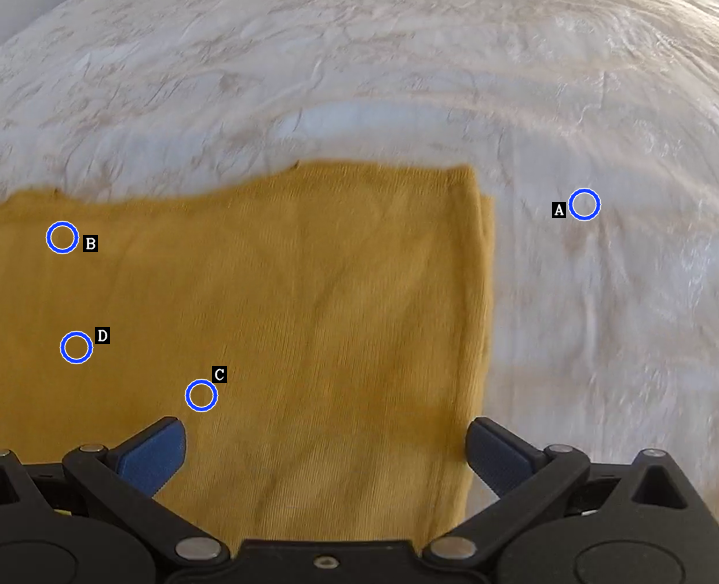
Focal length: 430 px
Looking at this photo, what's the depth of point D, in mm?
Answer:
188 mm
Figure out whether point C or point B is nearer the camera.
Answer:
Point C
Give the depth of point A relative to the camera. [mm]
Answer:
218 mm
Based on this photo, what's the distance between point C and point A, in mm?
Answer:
221 mm
